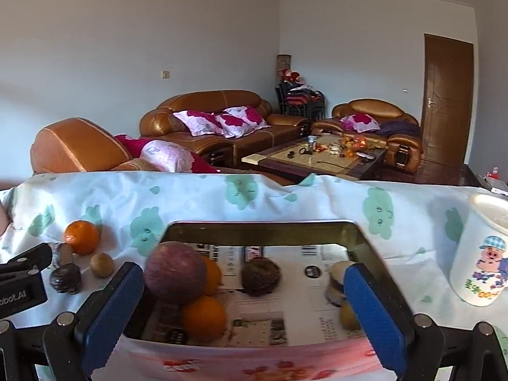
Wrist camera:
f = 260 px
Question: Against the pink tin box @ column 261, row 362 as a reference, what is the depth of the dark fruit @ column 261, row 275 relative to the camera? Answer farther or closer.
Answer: farther

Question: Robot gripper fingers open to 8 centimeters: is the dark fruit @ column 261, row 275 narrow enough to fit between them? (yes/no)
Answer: yes

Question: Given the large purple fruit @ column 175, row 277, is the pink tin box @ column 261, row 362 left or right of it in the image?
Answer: right

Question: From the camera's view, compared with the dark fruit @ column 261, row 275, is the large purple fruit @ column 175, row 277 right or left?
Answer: left

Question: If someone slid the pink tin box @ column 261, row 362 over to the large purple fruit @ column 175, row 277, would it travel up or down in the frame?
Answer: up

